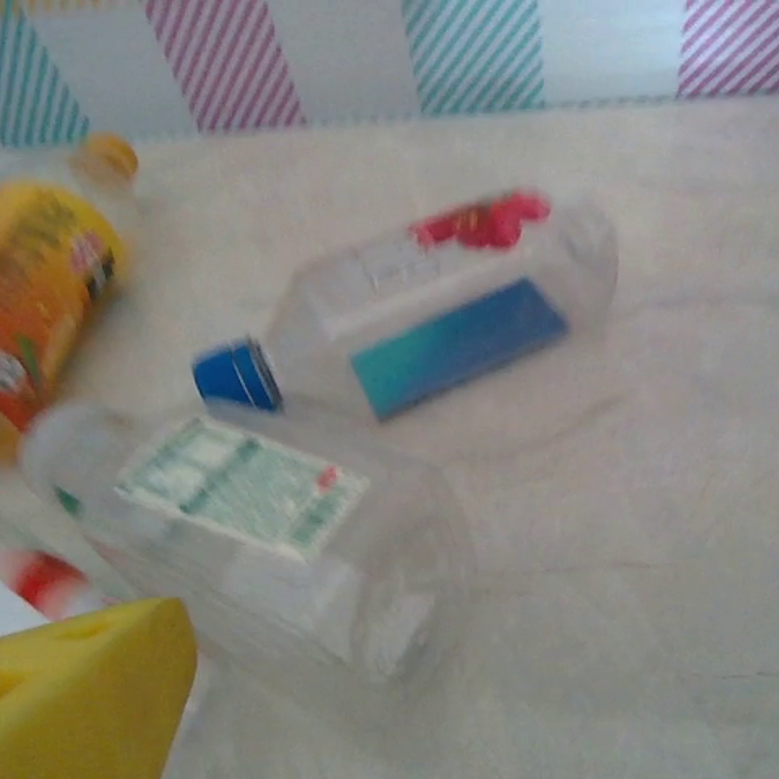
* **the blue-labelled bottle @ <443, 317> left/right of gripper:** Left
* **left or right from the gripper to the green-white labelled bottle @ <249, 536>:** Left
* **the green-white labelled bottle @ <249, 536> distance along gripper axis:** 2.0 inches
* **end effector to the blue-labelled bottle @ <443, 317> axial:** 6.1 inches
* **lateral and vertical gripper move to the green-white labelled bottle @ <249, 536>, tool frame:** Left: 2.3 inches; down: 1.0 inches
